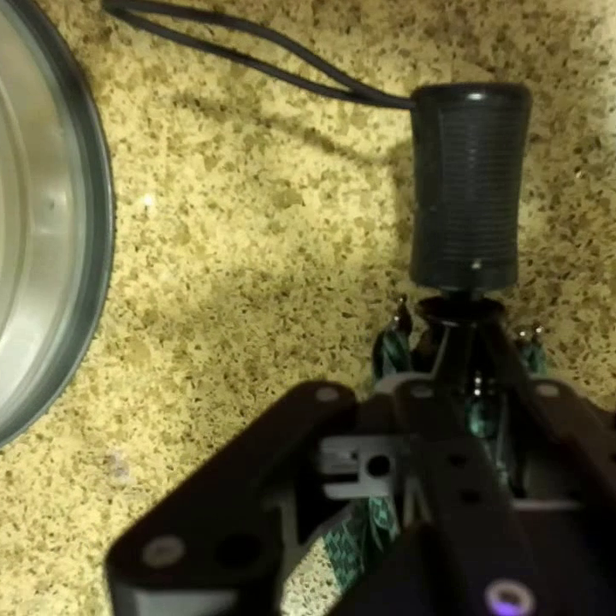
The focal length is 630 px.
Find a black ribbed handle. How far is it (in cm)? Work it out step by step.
Position in the image: (470, 116)
Opposite edges: (469, 291), (471, 84)
Size in the image = sqrt((471 - 469)^2 + (291 - 84)^2) = 207 px
Actual size ≈ 5.2 cm
Distance from the camera = focal length * actual size / size in the image = 630 * 5.2 / 207 = 15.8 cm
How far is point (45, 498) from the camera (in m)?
0.307
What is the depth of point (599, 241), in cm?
23.9
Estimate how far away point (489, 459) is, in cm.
9.9
